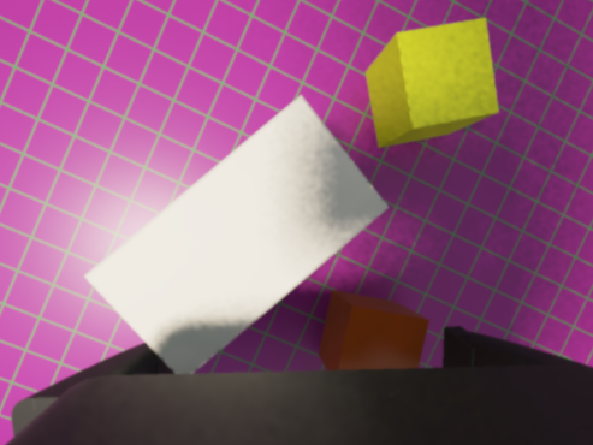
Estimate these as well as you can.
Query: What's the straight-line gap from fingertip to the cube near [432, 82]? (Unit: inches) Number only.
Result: 4.1
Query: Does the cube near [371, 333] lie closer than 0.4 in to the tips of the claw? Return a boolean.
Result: False
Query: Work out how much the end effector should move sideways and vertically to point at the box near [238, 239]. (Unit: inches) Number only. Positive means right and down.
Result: [-0.9, -1.8]
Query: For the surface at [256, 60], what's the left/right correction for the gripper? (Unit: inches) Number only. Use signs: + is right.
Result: -0.8
